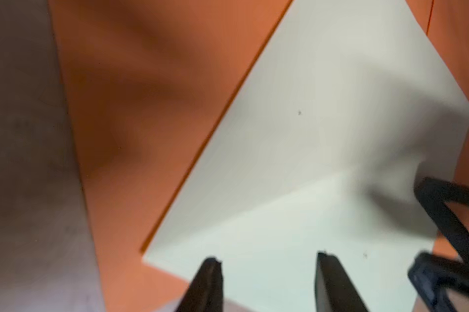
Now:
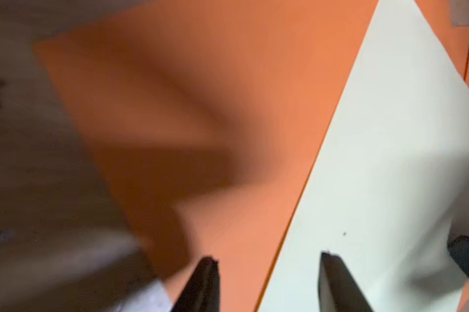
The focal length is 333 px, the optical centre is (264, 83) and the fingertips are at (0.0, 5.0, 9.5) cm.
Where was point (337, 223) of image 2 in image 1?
[292, 99]
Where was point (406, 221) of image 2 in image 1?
[365, 131]
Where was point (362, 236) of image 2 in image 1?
[317, 121]
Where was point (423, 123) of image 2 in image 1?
[379, 39]
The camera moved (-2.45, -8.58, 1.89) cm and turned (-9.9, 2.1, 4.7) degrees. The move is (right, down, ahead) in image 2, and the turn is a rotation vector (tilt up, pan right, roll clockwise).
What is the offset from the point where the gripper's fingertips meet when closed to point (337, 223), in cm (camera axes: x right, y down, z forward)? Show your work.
Same point in image 1: (292, 99)
Lens distortion: small
Corrected for the turn = (292, 99) rotated by (9.9, -2.1, -4.7) degrees = (279, 39)
Disparity in y = 39 − 223 = -184 px
Pixels from centre = 39 − 83 = -44 px
Depth = (focal length × move down − pixels from centre × move ahead) / disparity = (333 × (-8.58) − (-44) × 1.89) / (-184) = (-2857.14 − (-83.16)) / (-184) = -2773.98 / (-184) = 15.1 cm
Right of the camera ≈ 3.3 cm
Down from the camera ≈ 5.9 cm
Offset = (right, down, depth) − fingertips = (3.3, 5.9, 15.1) − (0.0, 5.0, 9.5) = (3.3, 0.9, 5.6) cm
Would the fingertips close on that exact spot? no
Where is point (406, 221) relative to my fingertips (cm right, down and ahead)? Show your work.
Same point in image 1: (365, 131)
Lens distortion: small
Corrected for the turn = (365, 131) rotated by (9.9, -2.1, -4.7) degrees = (352, 65)
Disparity in y = 65 − 221 = -156 px
Pixels from centre = 65 − 83 = -18 px
Depth = (focal length × move down − pixels from centre × move ahead) / disparity = (333 × (-8.58) − (-18) × 1.89) / (-156) = (-2857.14 − (-34.02)) / (-156) = -2823.12 / (-156) = 18.1 cm
Right of the camera ≈ 7.7 cm
Down from the camera ≈ 7.0 cm
Offset = (right, down, depth) − fingertips = (7.7, 7.0, 18.1) − (0.0, 5.0, 9.5) = (7.7, 2.0, 8.6) cm
Would the fingertips close on that exact spot? no
